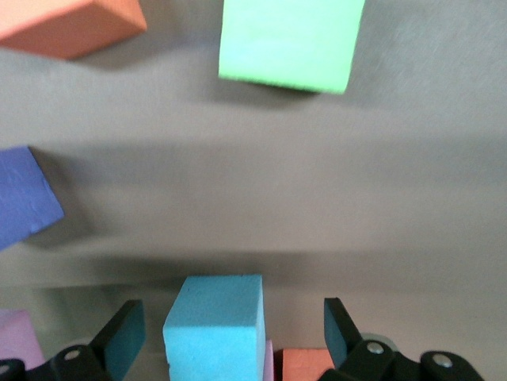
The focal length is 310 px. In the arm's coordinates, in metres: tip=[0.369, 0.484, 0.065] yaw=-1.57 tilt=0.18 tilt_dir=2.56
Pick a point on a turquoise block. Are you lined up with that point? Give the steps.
Turquoise block: pixel (215, 325)
Going straight down, the gripper lands at: (249, 246)
Error right in the image ≈ -0.013 m
Error up in the image ≈ -0.021 m
Image right, in the arm's axes = (cos(yaw), sin(yaw)) = (cos(-1.57), sin(-1.57)) = (0.001, -1.000)
Image up, in the arm's axes = (-sin(yaw), cos(yaw)) = (1.000, 0.001)
Move = error right * image right + error up * image up = -0.013 * (0.001, -1.000) + (-0.021) * (1.000, 0.001) = (-0.021, 0.013) m
Target = tip + move = (0.369, 0.484) + (-0.021, 0.013) = (0.348, 0.497) m
Distance to move = sqrt((-0.021)^2 + 0.013^2) = 0.025 m
Lined up (within 0.02 m)? 0.025 >= 0.02, so no
